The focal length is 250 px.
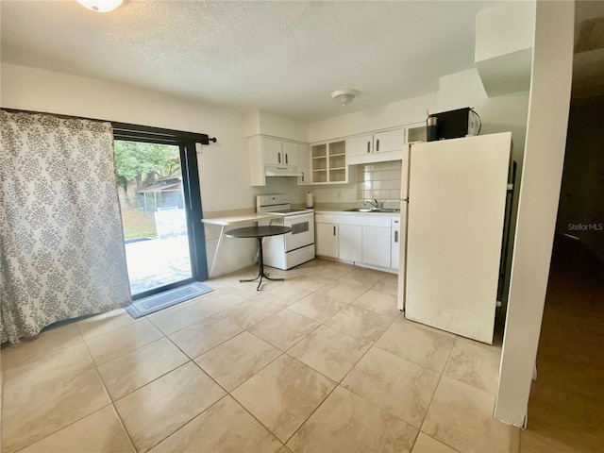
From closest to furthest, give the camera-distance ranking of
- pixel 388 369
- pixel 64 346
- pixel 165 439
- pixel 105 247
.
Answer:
pixel 165 439, pixel 388 369, pixel 64 346, pixel 105 247

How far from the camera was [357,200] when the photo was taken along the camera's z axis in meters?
4.20

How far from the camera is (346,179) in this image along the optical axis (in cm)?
402

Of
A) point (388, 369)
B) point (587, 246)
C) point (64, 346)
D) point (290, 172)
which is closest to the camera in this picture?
point (388, 369)

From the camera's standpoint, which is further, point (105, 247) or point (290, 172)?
point (290, 172)

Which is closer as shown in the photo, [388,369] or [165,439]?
[165,439]

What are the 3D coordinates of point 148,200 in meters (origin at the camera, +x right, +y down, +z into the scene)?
(-1.83, -0.31, 2.93)

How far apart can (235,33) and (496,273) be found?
2601mm

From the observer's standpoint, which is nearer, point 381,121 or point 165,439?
point 165,439

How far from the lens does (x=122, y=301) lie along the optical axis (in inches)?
104

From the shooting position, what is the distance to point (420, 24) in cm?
174

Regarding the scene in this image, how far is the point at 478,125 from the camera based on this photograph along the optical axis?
7.79ft

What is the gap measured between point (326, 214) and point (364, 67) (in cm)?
216

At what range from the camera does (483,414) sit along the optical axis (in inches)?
52.5

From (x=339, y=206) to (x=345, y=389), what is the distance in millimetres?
3222

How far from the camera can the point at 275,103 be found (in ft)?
10.8

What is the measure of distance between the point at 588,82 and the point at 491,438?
4152mm

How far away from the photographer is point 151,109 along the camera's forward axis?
2799 millimetres

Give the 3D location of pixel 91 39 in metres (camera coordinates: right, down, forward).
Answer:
(-1.53, -1.36, 1.78)

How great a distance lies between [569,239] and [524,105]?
5285 millimetres

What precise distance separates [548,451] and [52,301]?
363cm

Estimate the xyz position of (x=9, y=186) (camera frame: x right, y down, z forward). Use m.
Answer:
(-2.36, -0.32, 1.99)

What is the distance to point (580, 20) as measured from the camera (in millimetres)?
1734
